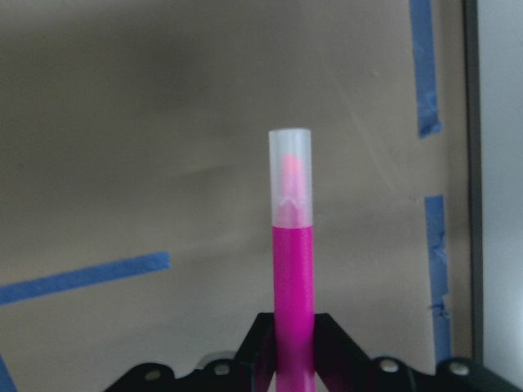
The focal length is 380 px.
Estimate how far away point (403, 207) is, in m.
0.195
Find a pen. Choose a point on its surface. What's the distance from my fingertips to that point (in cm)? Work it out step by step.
Where the fingertips would meet: at (293, 333), depth ≈ 16.0 cm
Pen: at (289, 144), depth ≈ 14.3 cm
Ahead = object depth - fingertip depth = 14.3 - 16.0 = -1.7 cm
Right of the fingertips ≈ -0.3 cm
Down from the fingertips ≈ -7.7 cm
Straight-line distance = sqrt(ahead^2 + right^2 + down^2) = sqrt((-1.7)^2 + (-0.3)^2 + (-7.7)^2) = 7.9 cm
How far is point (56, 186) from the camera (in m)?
0.177
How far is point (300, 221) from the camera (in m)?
0.137
